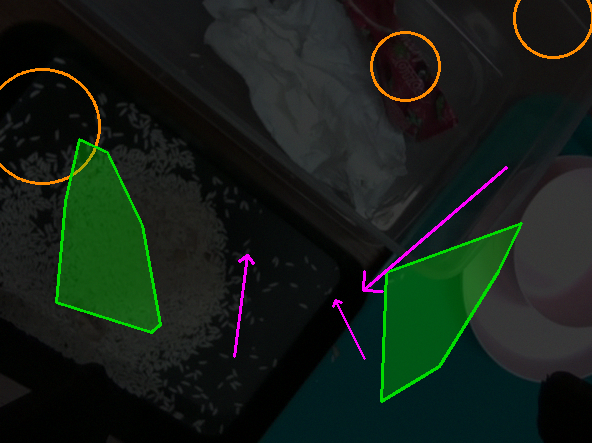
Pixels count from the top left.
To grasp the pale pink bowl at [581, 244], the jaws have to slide right.
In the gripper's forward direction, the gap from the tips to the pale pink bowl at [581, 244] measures 10.4 in.
